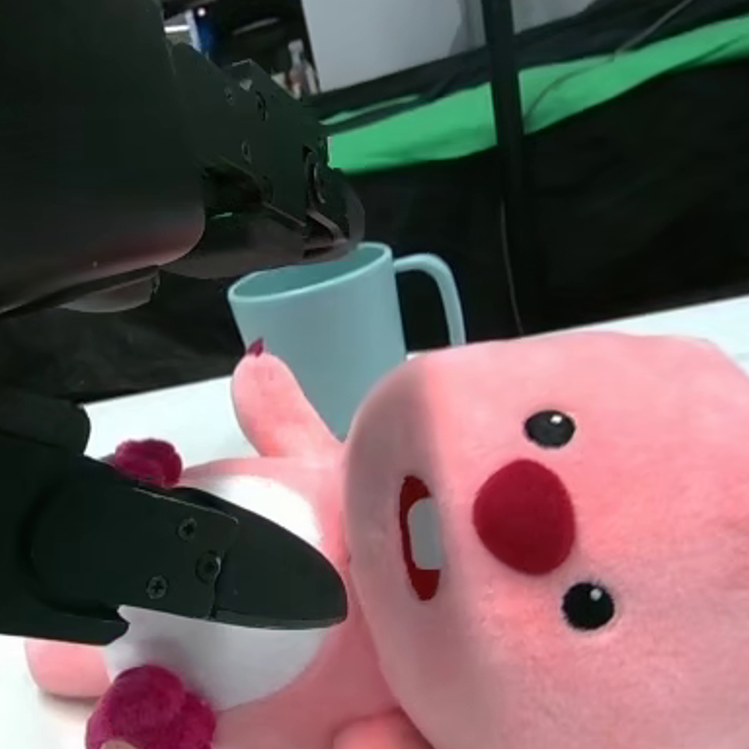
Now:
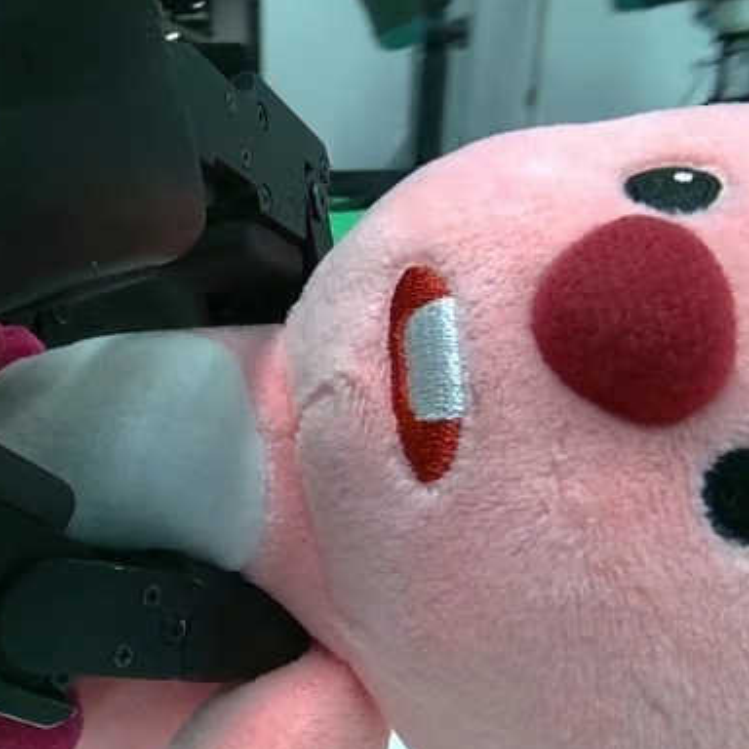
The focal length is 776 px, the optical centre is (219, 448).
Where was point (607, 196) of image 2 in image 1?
moved
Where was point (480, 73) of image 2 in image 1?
out of view
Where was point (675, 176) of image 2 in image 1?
moved
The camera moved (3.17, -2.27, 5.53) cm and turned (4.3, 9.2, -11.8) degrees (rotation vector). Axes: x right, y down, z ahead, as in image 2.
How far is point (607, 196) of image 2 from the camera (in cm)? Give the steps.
Same point in image 1: it moved, so can't triangulate
Depth ≈ 8.2 cm
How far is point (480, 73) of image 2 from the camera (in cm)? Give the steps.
Same point in image 1: out of view, so can't triangulate
Depth ≈ 156.8 cm
